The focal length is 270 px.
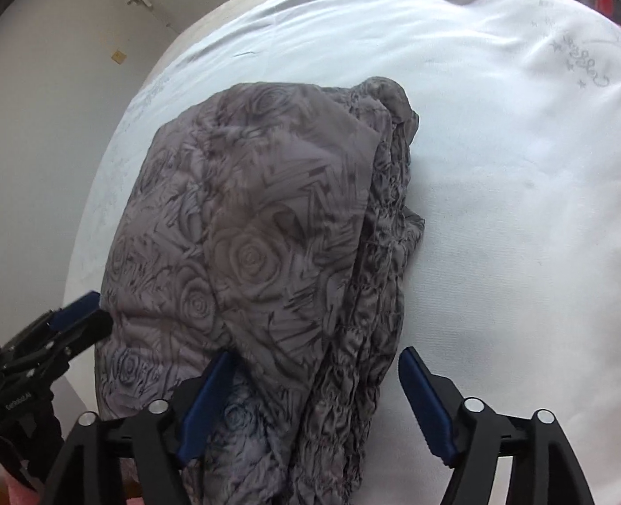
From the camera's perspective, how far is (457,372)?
5.57 inches

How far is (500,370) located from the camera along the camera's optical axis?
12.9cm

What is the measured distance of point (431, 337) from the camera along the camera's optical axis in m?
0.156

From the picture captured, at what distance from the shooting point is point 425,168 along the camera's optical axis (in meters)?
0.187

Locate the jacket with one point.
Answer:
(271,243)

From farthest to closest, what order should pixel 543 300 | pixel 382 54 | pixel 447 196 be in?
pixel 382 54, pixel 447 196, pixel 543 300

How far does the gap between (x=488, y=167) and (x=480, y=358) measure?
0.448 ft

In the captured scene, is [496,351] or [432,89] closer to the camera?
[496,351]

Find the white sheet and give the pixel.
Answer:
[537,199]

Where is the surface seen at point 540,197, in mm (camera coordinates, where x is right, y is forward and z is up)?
(168, 145, 46)

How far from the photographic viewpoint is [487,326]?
0.465 ft

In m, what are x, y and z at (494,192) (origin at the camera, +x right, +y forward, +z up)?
(0.131, 0.161, 0.046)

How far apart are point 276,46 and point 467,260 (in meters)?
0.445

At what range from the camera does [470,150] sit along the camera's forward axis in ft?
0.575

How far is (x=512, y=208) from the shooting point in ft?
0.504

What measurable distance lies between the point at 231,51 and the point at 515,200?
1.893 feet

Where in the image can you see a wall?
(28, 110)

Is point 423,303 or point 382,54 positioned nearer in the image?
point 423,303

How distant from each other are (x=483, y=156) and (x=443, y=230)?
0.075 metres

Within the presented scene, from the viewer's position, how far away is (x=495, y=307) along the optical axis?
0.470 feet
